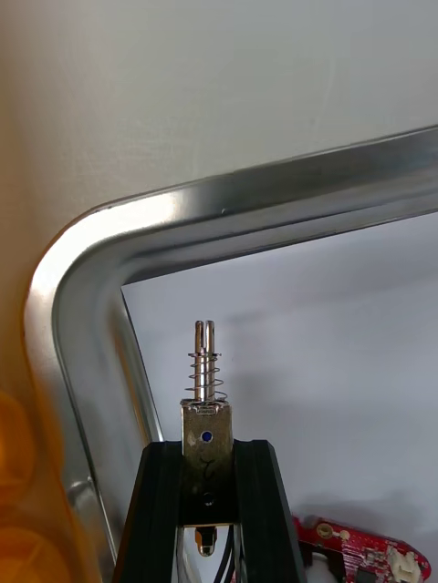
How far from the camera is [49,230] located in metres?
0.136

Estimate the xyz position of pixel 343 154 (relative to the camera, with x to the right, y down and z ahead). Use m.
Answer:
(0.037, -0.036, 0.099)

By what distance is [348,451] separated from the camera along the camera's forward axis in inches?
5.33

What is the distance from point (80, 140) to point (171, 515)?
124mm

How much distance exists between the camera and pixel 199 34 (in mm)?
128

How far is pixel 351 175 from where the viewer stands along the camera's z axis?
0.326 ft

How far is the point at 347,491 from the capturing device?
0.137m

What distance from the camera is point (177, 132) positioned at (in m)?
0.131

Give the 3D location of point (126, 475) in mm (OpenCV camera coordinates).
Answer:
(-29, 67, 124)

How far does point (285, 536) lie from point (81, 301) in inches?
3.37

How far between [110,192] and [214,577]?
0.157 metres

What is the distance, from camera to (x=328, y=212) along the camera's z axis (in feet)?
0.380

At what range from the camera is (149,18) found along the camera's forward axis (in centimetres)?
12.9

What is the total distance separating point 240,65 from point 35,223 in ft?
0.316

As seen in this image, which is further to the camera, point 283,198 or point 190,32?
point 190,32

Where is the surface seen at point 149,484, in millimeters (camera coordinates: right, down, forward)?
(-15, 48, 85)

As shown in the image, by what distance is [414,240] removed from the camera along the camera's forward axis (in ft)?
0.420

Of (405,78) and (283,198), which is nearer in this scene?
(283,198)

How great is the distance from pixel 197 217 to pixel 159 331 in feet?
0.168

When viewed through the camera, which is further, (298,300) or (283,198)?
(298,300)

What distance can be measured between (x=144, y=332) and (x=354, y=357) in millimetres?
79
